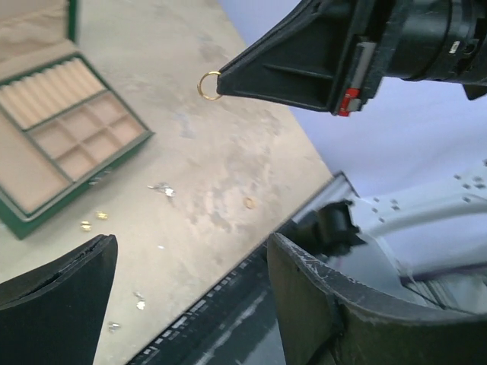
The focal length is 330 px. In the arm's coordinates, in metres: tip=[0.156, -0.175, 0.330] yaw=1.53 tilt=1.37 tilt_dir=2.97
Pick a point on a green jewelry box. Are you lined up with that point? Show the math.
Green jewelry box: pixel (27, 123)
Where the gripper would land if it went straight down: (59, 316)
Error right in the image ≈ -0.092 m
Error up in the image ≈ 0.212 m
Image right, in the arm's axes = (cos(yaw), sin(yaw)) = (cos(1.53), sin(1.53)) = (0.041, 0.999)
Image up, in the arm's axes = (-sin(yaw), cos(yaw)) = (-0.999, 0.041)
Move = error right · image right + error up · image up = -0.092 · (0.041, 0.999) + 0.212 · (-0.999, 0.041) = (-0.216, -0.083) m
New position = tip + move = (0.156, -0.175) + (-0.216, -0.083) = (-0.060, -0.258) m
Length of the move = √((-0.216)² + (-0.083)²) = 0.231 m
Lined up (within 0.02 m)? 0.231 ≥ 0.02, so no
